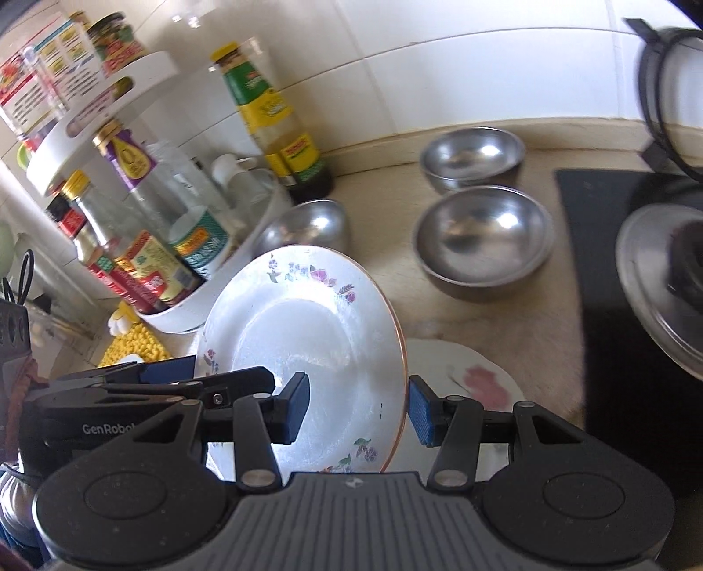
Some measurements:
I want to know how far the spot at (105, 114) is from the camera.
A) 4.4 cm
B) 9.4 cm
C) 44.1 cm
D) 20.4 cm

D)

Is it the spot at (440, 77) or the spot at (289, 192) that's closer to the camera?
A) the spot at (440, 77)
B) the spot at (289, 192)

A)

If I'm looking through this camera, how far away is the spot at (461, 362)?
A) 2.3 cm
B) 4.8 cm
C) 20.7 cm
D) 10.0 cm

C)

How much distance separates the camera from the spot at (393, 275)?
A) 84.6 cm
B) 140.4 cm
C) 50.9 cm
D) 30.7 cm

D)

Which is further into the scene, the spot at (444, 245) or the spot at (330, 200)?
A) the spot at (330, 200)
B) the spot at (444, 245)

A)

